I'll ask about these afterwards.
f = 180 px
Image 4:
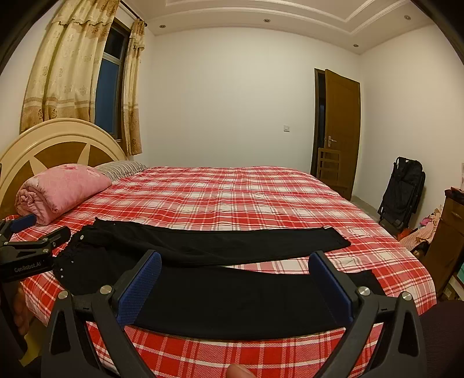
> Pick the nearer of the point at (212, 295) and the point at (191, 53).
the point at (212, 295)
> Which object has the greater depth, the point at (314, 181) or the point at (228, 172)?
the point at (228, 172)
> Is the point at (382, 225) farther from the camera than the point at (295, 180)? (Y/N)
Y
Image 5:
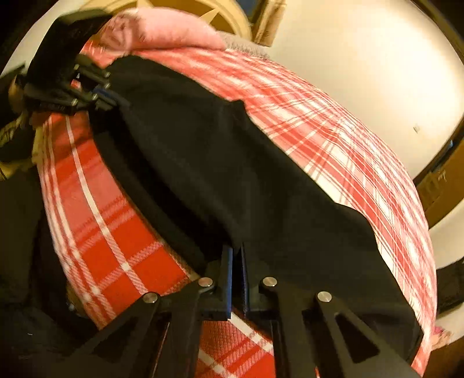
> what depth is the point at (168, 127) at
0.19 meters
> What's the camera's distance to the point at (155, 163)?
0.15 meters
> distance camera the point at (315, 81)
1.49 meters
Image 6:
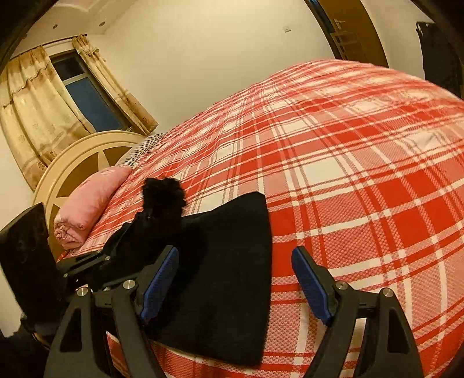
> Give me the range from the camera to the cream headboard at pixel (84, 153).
1.03 meters
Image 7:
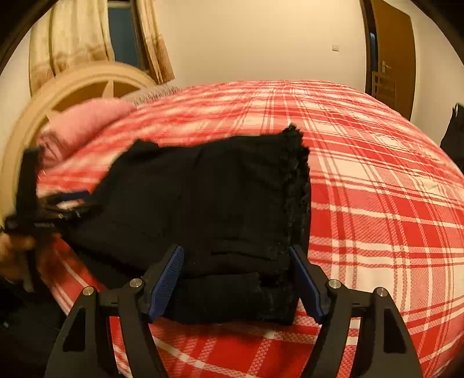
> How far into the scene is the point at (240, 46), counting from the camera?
1.52 meters
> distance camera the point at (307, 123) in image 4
2.23 meters
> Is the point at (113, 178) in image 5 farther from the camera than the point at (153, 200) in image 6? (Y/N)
N
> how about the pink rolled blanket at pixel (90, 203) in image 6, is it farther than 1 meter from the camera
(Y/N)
N
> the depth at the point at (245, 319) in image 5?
0.11 meters
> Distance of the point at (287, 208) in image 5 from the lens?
0.18 meters
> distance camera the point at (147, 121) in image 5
0.19 meters
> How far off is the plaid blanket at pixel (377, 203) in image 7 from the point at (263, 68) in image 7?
2.19 meters
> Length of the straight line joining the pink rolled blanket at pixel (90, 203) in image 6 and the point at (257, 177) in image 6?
0.84 meters
